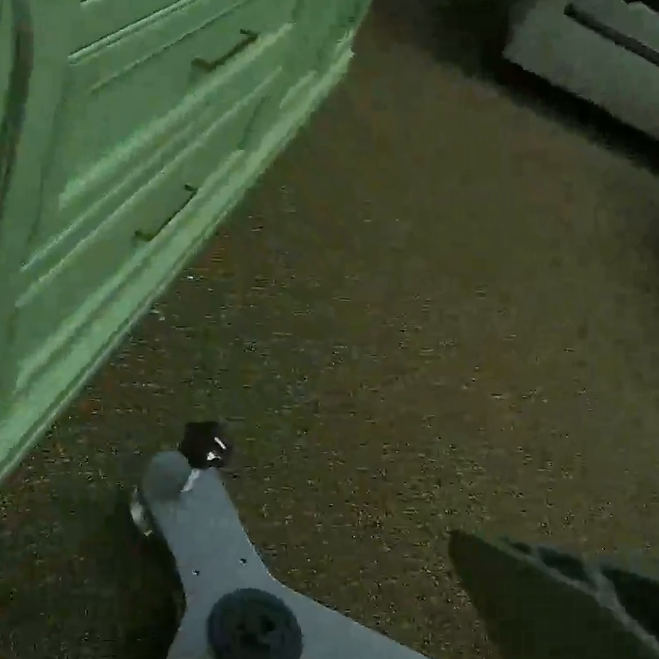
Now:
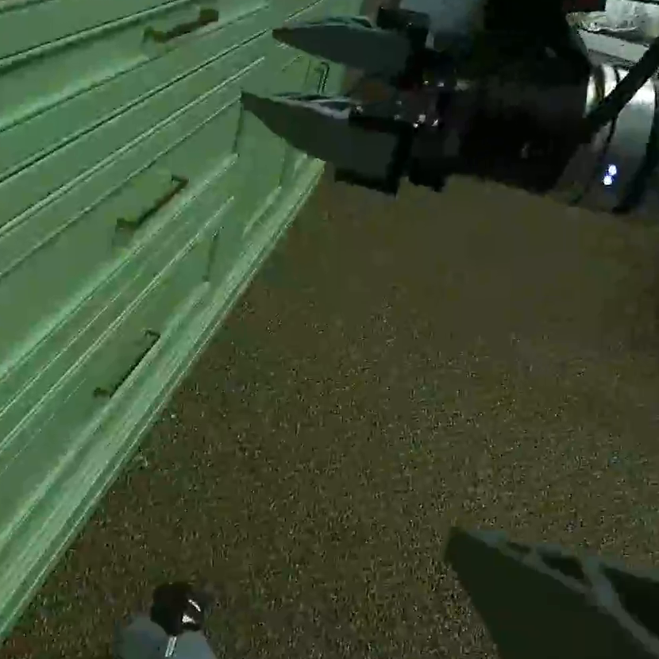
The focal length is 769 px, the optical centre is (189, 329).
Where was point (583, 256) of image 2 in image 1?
[587, 191]
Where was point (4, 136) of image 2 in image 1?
out of view
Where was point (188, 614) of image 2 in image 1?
[213, 451]
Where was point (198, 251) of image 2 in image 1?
[241, 116]
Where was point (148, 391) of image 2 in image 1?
[174, 248]
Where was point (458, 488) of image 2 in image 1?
[453, 384]
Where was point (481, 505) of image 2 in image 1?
[472, 403]
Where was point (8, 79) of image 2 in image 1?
out of view
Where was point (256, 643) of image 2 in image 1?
[257, 495]
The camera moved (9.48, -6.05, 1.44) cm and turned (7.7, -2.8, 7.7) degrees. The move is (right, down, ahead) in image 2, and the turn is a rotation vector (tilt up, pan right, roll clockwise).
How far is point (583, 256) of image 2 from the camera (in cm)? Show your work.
In image 1: (587, 191)
Lens distortion: too large to triangulate
Depth by eye ~ 216.3 cm
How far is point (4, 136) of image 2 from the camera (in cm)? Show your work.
In image 1: out of view, so can't triangulate
Depth by eye ~ 56.0 cm
